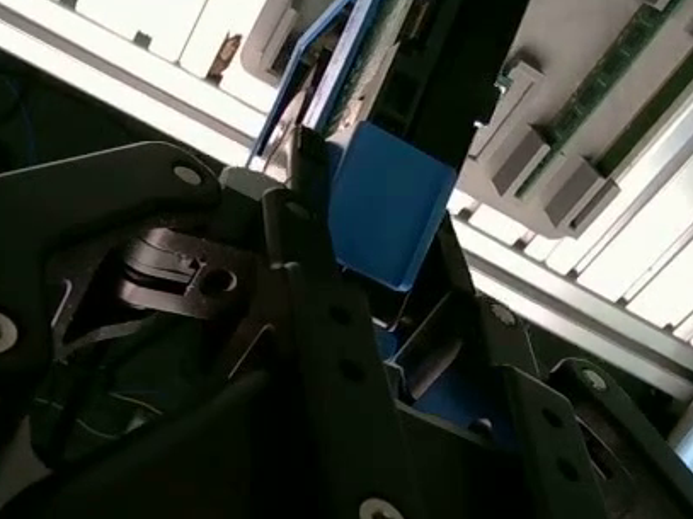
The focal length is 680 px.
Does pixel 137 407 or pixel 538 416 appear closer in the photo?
pixel 538 416

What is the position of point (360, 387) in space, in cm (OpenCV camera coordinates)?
(0.2, 1.6, 8.3)

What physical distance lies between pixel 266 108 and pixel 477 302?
0.833 feet

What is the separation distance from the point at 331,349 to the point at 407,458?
0.017 m

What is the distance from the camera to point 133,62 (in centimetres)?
34.0

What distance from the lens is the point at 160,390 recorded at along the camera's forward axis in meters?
1.540

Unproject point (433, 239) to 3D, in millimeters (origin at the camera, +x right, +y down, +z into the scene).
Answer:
(18, -4, 143)

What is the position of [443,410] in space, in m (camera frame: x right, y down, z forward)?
(0.017, 0.026, 0.117)

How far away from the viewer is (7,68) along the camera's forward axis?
3.799ft

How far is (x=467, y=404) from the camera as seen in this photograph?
0.113 metres

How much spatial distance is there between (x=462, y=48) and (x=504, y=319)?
5.6cm

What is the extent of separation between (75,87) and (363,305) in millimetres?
301

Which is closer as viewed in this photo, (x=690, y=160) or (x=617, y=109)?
(x=617, y=109)

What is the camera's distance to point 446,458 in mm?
89

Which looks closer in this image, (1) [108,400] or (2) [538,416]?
(2) [538,416]

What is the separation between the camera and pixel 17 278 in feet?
0.243

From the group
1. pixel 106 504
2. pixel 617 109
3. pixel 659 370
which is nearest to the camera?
pixel 106 504

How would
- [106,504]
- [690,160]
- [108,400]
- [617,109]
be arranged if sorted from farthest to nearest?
[108,400], [690,160], [617,109], [106,504]

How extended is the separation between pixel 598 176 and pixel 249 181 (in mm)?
271

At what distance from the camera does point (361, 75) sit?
153 mm

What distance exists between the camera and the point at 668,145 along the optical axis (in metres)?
0.373

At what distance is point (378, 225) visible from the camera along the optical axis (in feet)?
0.421

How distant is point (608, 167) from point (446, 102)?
0.250 m
